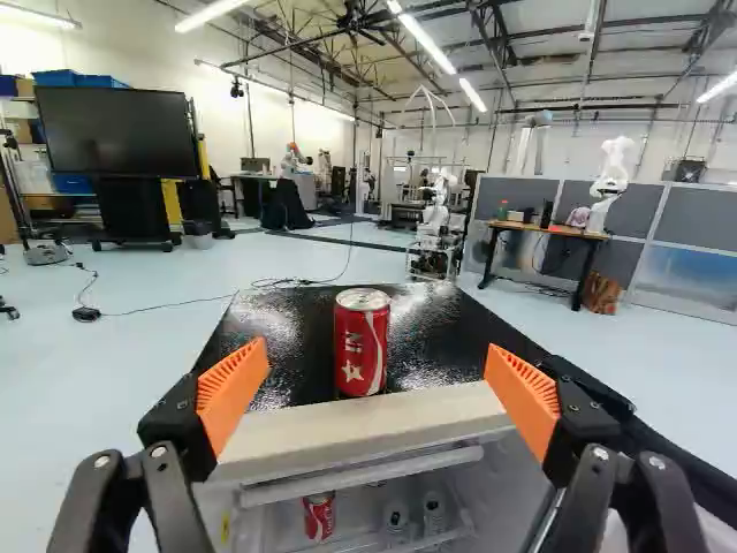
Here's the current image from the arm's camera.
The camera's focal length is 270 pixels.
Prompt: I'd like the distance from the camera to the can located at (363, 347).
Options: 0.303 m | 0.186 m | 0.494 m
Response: 0.303 m

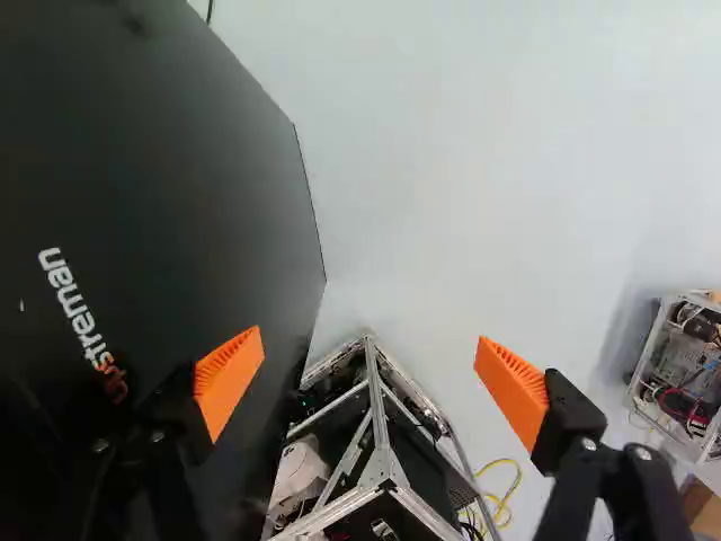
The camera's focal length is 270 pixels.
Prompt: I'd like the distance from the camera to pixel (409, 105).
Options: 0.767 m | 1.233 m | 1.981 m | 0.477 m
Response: 0.767 m

